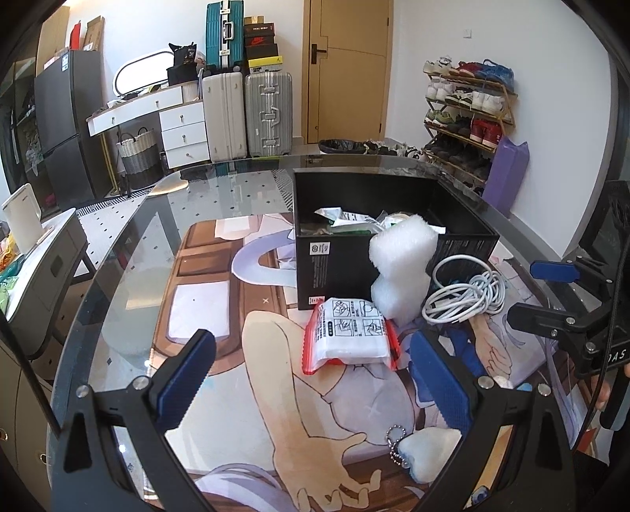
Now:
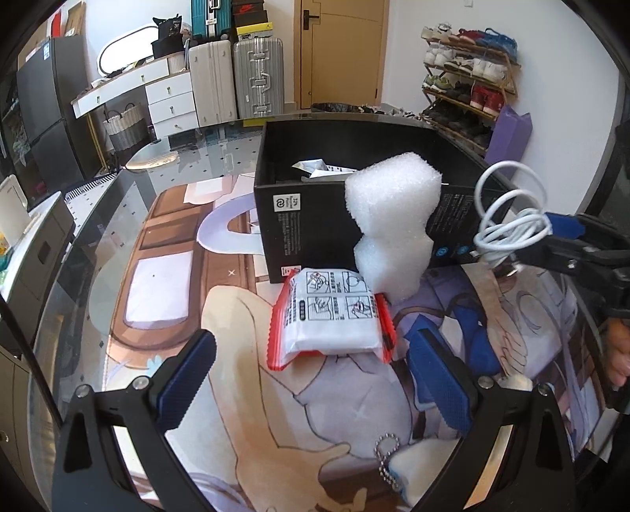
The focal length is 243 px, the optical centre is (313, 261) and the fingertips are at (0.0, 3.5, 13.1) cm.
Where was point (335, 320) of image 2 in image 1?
[355, 336]
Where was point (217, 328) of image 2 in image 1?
[256, 345]
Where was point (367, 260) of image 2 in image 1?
[381, 295]
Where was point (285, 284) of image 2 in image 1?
[315, 310]
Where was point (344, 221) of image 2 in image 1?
[361, 263]
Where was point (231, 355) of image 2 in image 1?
[268, 365]
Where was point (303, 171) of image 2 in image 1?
[324, 217]
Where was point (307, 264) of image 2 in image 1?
[331, 295]
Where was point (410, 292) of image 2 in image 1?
[412, 317]
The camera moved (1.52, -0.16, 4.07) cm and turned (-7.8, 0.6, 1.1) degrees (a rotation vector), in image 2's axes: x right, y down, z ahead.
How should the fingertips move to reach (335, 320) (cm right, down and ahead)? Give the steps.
Match in image 1: (355, 336)
Lens distortion: too large to triangulate
Depth by eye ≈ 11.7 cm
Right of the camera = (x - centre x) · depth / focal length = (335 - 313) · 11.7 / 243 = 1.1 cm
Down from the camera = (y - centre y) · depth / focal length = (320 - 261) · 11.7 / 243 = 2.8 cm
From the fingertips = (right, down, depth) - fingertips = (1.1, 2.8, 11.7) - (0.0, 3.5, 13.1) = (1.1, -0.7, -1.4) cm
Between the fingers? yes
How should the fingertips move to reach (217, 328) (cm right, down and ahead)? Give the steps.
Match in image 1: (256, 345)
Lens distortion: too large to triangulate
Depth by eye ≈ 13.7 cm
Right of the camera ≈ -5.9 cm
Down from the camera ≈ 4.1 cm
From the fingertips = (right, down, depth) - fingertips = (-5.9, 4.1, 13.7) - (0.0, 3.5, 13.1) = (-5.9, 0.6, 0.6) cm
Between the fingers? no
